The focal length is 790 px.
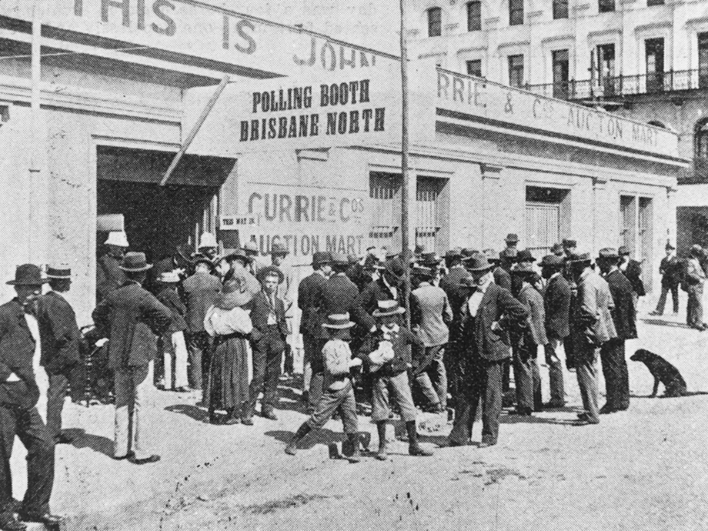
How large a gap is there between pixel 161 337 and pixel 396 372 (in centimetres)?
387

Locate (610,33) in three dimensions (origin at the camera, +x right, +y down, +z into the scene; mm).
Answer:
(12436, -11241, 38185)

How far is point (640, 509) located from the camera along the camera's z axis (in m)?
5.74

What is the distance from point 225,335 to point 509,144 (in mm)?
11716

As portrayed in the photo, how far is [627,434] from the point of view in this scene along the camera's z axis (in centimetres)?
800

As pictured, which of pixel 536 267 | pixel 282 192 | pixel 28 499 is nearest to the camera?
pixel 28 499

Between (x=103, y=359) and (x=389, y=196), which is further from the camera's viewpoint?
(x=389, y=196)

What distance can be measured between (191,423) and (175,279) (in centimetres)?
220

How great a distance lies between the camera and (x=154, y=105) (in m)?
11.0

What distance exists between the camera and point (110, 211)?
526 inches

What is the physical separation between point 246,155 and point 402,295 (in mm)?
4565

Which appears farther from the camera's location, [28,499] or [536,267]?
[536,267]

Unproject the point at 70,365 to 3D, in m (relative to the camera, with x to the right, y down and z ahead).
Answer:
(-2.53, 0.89, 7.07)

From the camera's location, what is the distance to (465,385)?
766 centimetres

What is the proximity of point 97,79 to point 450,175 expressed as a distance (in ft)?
26.9

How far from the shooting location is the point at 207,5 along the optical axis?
11689 millimetres

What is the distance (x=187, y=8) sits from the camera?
11.5 metres

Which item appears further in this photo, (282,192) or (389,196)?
(389,196)

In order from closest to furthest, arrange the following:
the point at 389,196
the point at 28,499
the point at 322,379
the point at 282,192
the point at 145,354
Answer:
the point at 28,499 → the point at 145,354 → the point at 322,379 → the point at 282,192 → the point at 389,196

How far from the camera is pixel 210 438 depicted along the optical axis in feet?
25.8

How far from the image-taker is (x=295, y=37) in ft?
42.4

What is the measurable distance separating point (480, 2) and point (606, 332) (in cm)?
3504

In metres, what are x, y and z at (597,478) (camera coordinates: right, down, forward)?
(2.01, 1.76, 6.52)
